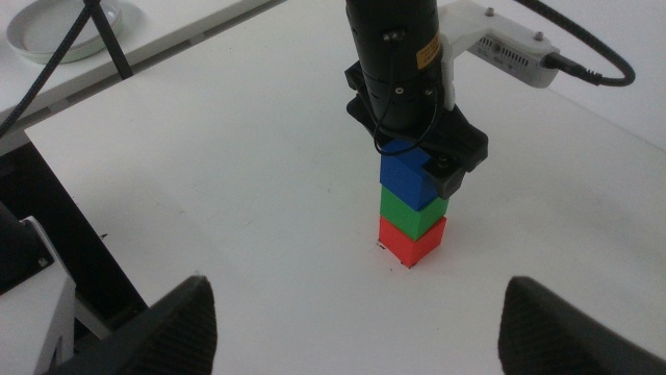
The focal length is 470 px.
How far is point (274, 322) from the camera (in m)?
0.488
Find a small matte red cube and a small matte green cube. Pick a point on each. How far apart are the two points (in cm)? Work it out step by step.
Small matte red cube: at (410, 250), depth ≈ 49.0 cm
Small matte green cube: at (410, 220), depth ≈ 45.4 cm
Difference in the image plane ≈ 3.4 cm
Depth difference = 49.0 - 45.4 = 3.6 cm
Distance = √(difference in the image plane² + depth difference²) = √(3.4² + 3.6²) = 5.0 cm
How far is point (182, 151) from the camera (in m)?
0.638
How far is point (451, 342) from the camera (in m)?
0.468
